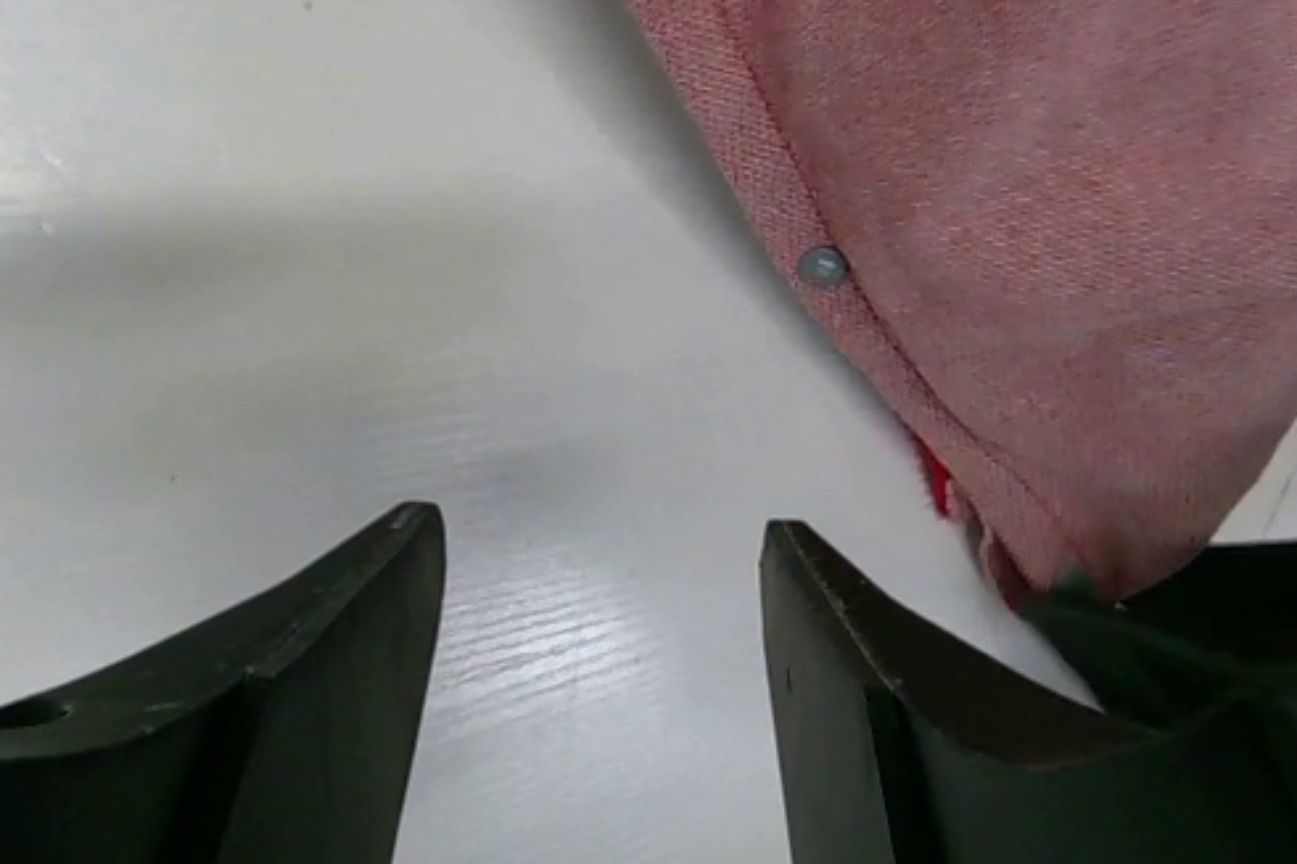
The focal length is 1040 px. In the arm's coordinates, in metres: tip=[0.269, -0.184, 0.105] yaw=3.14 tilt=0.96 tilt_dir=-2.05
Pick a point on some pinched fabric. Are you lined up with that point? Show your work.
Pinched fabric: at (1100, 59)
Where the gripper would land if lowered vertically: (383, 470)
Gap right in the image ≈ 0.112 m
Gap up in the image ≈ 0.083 m
Image right, in the arm's axes = (cos(yaw), sin(yaw)) = (cos(3.14), sin(3.14)) = (-1.000, 0.002)
Image up, in the arm's axes = (-sin(yaw), cos(yaw)) = (-0.002, -1.000)
Move = gap right * image right + gap up * image up = 0.112 * (-1.000, 0.002) + 0.083 * (-0.002, -1.000) = (-0.112, -0.083) m
Target = tip + move = (0.269, -0.184) + (-0.112, -0.083) = (0.157, -0.267) m
Length of the move = sqrt((-0.112)^2 + (-0.083)^2) = 0.139 m
Lined up (within 0.02 m)? 0.139 >= 0.02, so no
